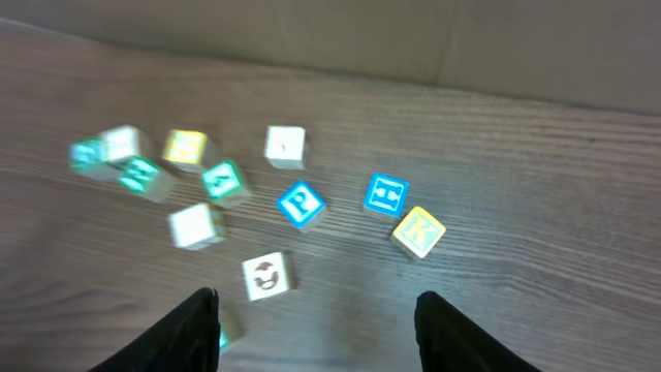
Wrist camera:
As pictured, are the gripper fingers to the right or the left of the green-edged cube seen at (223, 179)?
Right.
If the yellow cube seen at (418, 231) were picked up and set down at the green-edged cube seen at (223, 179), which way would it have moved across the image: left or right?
Left.
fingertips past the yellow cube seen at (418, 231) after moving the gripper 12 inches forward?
Yes.
